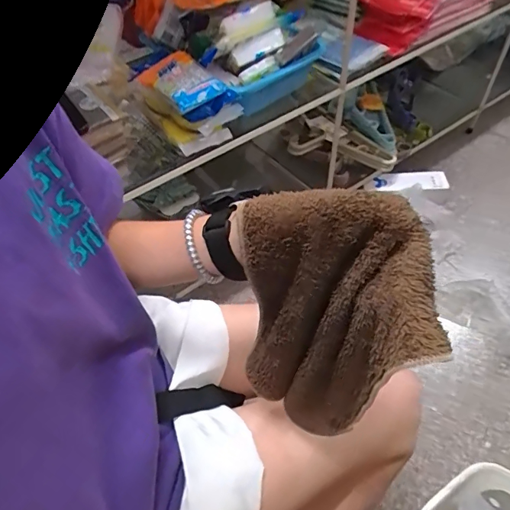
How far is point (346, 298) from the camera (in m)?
0.32
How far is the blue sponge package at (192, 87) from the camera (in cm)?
81.5
